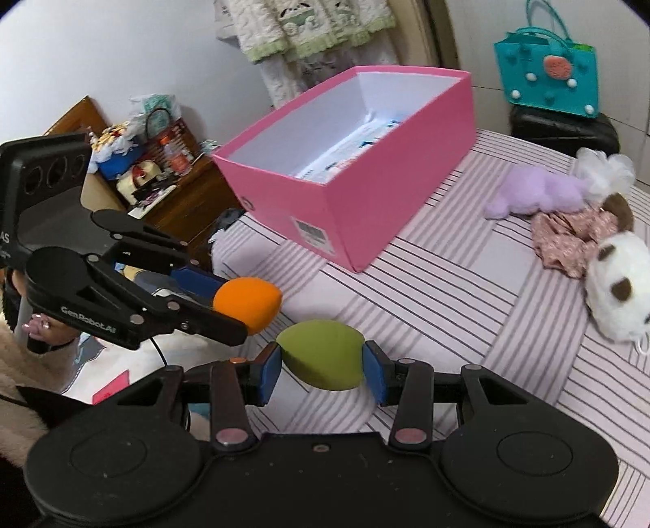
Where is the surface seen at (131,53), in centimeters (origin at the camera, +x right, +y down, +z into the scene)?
(-84.3, -101.8, 85.8)

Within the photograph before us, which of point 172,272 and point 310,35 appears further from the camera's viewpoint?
point 310,35

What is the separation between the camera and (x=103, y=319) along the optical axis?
12.4cm

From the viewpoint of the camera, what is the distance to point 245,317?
0.596 feet

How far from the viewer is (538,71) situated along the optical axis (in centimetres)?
48.9

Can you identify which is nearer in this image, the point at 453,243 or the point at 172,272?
the point at 172,272

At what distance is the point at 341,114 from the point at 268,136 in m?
0.14

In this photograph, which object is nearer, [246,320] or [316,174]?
[246,320]

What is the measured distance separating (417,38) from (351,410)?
129.3 cm

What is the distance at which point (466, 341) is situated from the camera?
0.716ft

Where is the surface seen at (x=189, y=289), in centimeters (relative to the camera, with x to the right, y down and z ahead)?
(-9.6, 0.6, 20.9)

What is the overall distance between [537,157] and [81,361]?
1.24 metres

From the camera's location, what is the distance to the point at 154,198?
1.00 metres

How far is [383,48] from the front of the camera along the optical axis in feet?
3.07

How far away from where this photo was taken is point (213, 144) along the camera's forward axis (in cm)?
114.4

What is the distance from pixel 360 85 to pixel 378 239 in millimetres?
322

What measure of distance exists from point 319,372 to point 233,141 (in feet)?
1.04

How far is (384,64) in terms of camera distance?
3.250ft

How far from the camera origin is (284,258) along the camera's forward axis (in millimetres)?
344

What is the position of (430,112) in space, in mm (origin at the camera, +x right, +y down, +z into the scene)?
(111, -170, 256)

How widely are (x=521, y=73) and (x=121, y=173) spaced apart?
4.650 feet

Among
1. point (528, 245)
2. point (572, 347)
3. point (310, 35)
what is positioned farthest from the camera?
point (310, 35)

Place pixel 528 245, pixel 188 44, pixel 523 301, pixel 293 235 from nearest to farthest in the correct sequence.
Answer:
1. pixel 523 301
2. pixel 528 245
3. pixel 293 235
4. pixel 188 44
